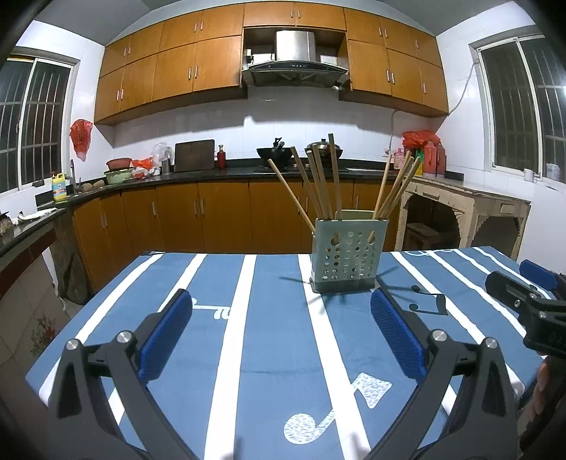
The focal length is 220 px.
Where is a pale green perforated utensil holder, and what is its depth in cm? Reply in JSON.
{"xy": [345, 261], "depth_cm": 37.5}
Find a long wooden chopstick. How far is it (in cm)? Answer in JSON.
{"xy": [313, 197], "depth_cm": 33.2}
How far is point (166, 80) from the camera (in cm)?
135.0
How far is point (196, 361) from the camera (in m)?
0.231
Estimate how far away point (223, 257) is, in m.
0.529
